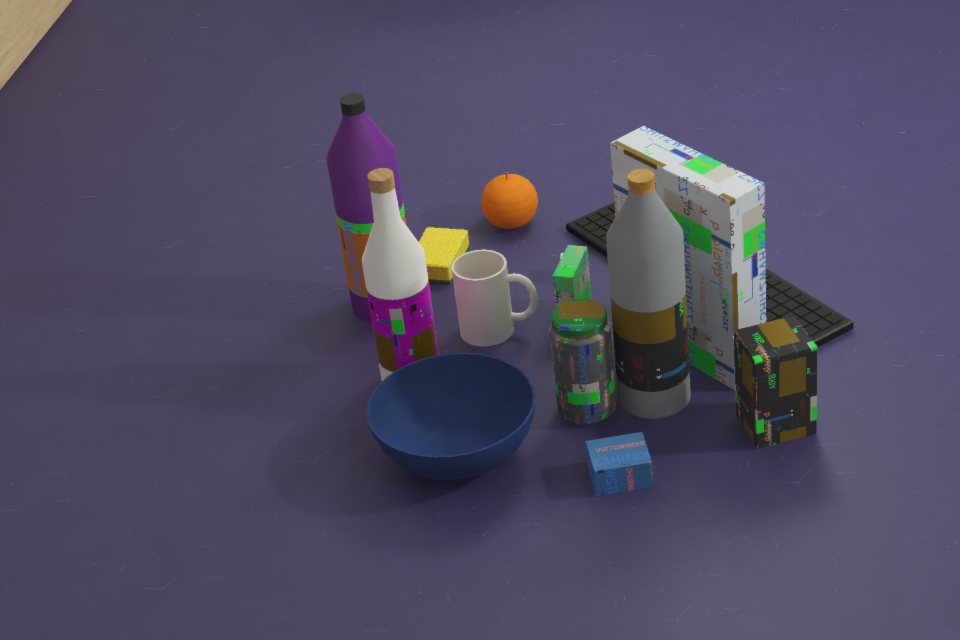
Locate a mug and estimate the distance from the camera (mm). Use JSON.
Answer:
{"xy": [487, 297], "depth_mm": 2277}

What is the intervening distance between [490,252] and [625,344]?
27.6cm

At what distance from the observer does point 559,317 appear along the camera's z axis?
6.910 ft

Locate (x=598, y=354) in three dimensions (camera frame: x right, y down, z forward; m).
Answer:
(0.138, 0.040, 2.106)

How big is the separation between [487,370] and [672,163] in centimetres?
33.3

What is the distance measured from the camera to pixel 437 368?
2.192 meters

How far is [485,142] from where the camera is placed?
9.039 ft

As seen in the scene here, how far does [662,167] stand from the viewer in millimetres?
2113

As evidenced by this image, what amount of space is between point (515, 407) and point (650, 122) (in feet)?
2.472

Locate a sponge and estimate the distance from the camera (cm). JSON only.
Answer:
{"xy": [443, 252], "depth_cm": 245.4}

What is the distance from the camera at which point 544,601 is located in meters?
1.927

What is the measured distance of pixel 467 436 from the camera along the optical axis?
2.165 metres

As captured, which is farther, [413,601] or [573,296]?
[573,296]

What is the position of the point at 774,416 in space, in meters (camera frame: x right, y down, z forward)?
(0.338, 0.111, 2.076)

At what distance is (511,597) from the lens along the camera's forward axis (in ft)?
6.355

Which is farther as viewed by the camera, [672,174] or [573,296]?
[573,296]

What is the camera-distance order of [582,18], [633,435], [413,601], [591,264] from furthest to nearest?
[582,18], [591,264], [633,435], [413,601]

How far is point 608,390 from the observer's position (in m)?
2.145

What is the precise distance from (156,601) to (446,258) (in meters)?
0.675
